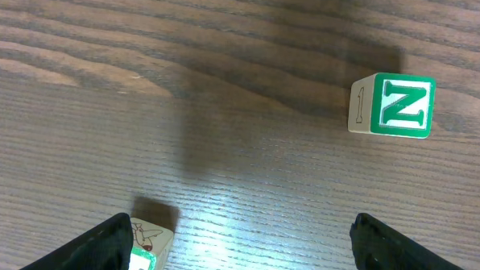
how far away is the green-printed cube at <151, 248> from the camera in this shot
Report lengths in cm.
I'd say 13.7 cm.
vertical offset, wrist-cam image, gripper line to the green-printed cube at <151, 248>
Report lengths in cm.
Roughly 4.1 cm down.
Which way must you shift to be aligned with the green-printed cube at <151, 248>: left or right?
Left for the green-printed cube at <151, 248>.
